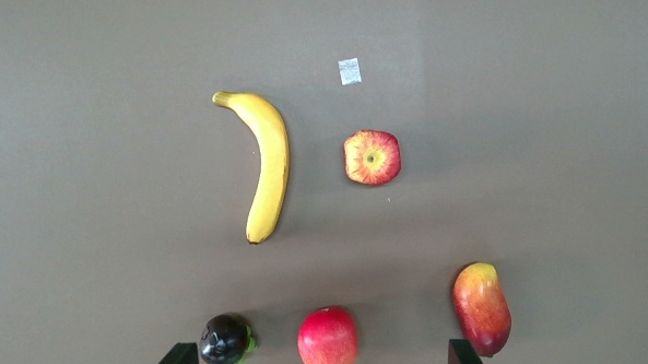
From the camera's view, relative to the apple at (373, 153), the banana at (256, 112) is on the left.
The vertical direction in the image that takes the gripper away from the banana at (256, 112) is down.
